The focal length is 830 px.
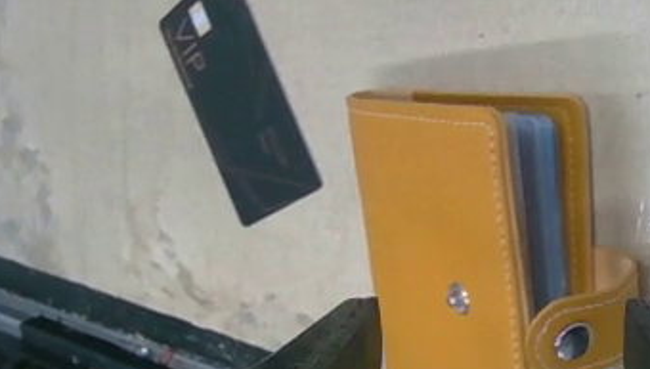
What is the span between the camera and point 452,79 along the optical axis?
0.770ft

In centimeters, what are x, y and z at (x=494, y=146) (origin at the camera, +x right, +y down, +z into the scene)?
(3.9, -0.9, 18.6)

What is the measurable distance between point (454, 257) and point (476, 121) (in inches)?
1.63

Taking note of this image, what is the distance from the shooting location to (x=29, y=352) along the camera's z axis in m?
0.491

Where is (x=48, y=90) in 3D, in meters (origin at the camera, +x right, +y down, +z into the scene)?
(-0.124, -0.043, 0.419)

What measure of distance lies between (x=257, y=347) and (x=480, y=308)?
0.156 meters

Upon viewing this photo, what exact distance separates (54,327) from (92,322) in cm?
4.3

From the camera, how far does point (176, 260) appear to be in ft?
1.227

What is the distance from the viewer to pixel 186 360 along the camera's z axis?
389 millimetres

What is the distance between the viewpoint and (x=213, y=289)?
0.359 meters

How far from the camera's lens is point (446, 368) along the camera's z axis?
22.8 cm

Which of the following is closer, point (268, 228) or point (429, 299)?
point (429, 299)

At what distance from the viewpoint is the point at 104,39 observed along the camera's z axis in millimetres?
370

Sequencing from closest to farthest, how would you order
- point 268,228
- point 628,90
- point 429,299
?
point 628,90 → point 429,299 → point 268,228

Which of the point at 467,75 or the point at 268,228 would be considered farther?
the point at 268,228

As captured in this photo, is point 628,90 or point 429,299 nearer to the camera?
point 628,90

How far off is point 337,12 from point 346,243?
0.255 feet

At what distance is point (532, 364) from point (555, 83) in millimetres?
72

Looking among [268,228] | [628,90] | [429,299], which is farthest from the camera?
[268,228]

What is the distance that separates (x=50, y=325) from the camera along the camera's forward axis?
48.6cm

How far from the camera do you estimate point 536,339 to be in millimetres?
190

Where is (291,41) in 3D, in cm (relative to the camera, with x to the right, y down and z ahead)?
(-1.0, -4.7, 28.2)

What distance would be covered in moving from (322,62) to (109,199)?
0.166m
